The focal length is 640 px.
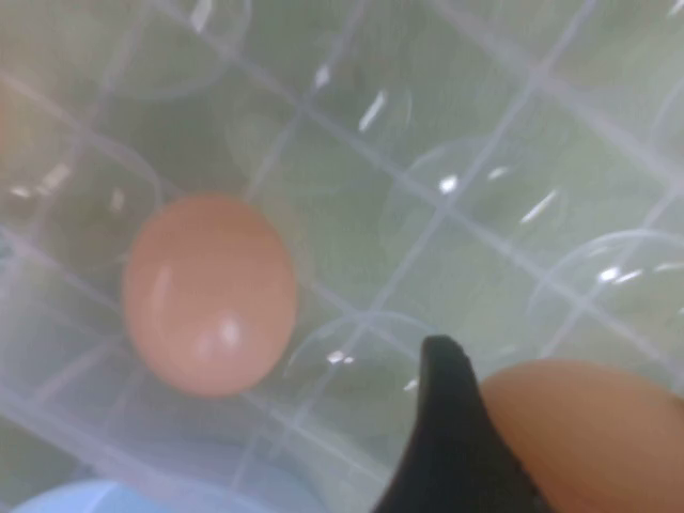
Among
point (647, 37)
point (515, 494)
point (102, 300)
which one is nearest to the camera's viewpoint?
point (515, 494)

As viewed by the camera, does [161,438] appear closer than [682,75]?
No

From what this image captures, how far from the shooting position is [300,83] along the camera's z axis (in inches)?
6.80

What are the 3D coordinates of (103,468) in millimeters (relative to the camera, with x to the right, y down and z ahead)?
(-73, 65, 205)

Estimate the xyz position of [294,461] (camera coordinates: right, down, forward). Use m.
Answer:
(-0.012, 0.061, 0.200)

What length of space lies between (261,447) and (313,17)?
0.126 meters

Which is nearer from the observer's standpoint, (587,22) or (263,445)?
(587,22)

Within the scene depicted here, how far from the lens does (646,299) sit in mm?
179

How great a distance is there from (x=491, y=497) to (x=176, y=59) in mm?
144

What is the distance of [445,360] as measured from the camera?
0.102m

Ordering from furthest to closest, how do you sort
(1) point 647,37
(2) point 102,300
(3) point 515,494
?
(2) point 102,300 → (1) point 647,37 → (3) point 515,494

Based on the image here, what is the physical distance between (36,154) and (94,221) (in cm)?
2.4

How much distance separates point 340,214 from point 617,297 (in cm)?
8.0

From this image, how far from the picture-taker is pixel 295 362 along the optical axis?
0.639 feet

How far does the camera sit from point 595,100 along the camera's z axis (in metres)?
0.167

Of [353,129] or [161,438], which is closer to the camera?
[353,129]

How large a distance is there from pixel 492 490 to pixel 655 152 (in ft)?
0.431

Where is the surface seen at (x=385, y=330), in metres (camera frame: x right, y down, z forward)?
(0.015, 0.020, 0.189)

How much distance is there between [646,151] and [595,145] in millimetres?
13

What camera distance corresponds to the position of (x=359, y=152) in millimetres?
176

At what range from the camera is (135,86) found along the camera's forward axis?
0.176 m

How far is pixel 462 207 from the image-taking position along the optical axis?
17.8cm

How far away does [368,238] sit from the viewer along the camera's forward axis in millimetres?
182
